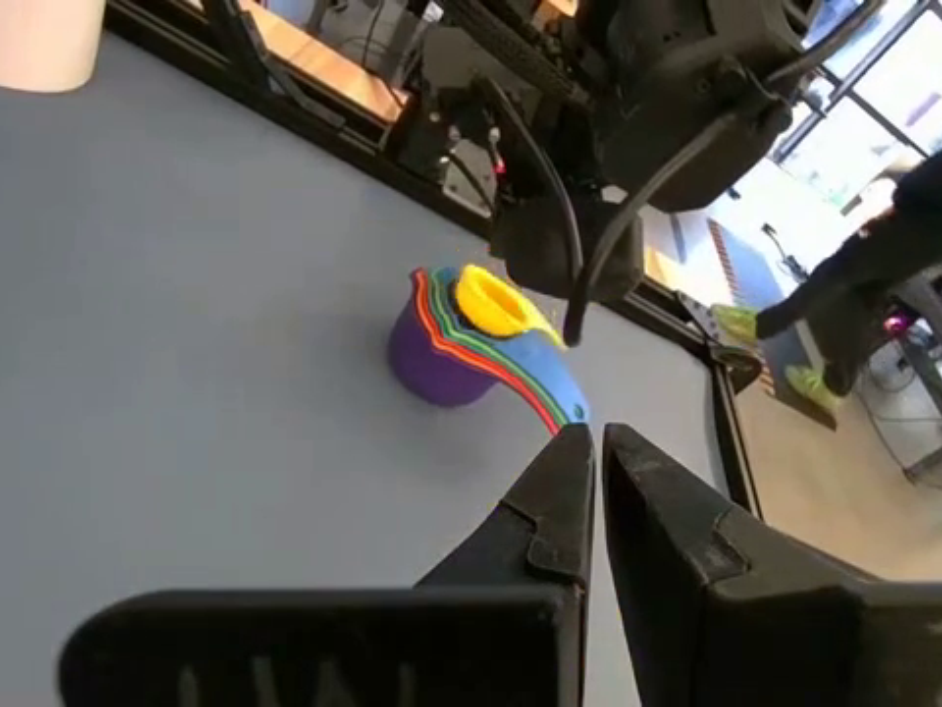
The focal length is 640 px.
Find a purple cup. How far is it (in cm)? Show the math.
Position in the image: (432, 374)
Endpoints: (396, 325), (468, 402)
Apparent size = √((468 - 396)² + (402 - 325)²) = 105 px
Physical size ≈ 7.0 cm
Depth = focal length × physical size / apparent size = 640 × 7.0 / 105 = 42.7 cm
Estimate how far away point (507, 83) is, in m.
0.293
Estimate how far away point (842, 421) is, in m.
3.005
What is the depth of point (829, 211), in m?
4.925
